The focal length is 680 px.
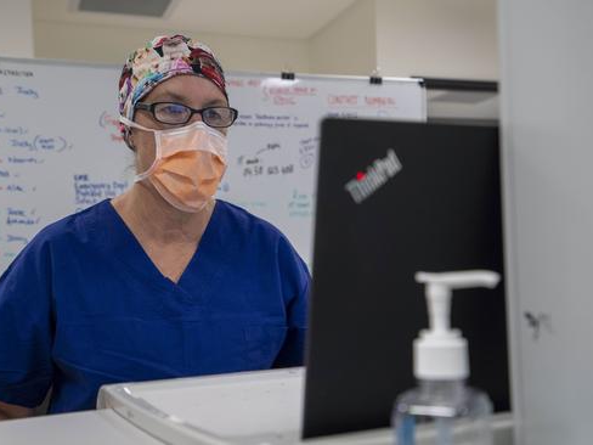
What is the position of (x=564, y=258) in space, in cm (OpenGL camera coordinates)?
(17, -2, -43)

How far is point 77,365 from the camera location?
1.08 meters

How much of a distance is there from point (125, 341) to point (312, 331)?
76 cm

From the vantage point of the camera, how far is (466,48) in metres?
3.58

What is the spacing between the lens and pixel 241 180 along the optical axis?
276 centimetres

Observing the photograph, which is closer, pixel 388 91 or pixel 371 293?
pixel 371 293

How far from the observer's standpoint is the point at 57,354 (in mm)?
1099

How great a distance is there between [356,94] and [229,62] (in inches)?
49.0

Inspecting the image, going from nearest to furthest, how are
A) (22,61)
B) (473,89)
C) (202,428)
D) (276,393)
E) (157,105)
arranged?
(202,428) → (276,393) → (157,105) → (22,61) → (473,89)

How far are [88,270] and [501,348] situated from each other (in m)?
0.84

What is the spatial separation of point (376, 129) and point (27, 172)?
7.53 feet

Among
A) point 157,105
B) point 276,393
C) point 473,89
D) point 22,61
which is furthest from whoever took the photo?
point 473,89

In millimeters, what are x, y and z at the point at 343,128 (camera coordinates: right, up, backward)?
(29, 59, -426)

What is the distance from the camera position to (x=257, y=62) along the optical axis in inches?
160

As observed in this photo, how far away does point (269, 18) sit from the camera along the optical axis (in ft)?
12.4

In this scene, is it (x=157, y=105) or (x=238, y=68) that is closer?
(x=157, y=105)

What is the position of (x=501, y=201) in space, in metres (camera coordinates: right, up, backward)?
(0.15, 0.02, -0.49)

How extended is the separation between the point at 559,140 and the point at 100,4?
3.34m

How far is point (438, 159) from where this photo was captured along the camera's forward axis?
18.1 inches

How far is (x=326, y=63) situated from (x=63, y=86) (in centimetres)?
182

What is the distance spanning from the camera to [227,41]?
3980 mm

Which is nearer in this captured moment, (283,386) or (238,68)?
(283,386)

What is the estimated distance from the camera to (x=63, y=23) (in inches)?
145
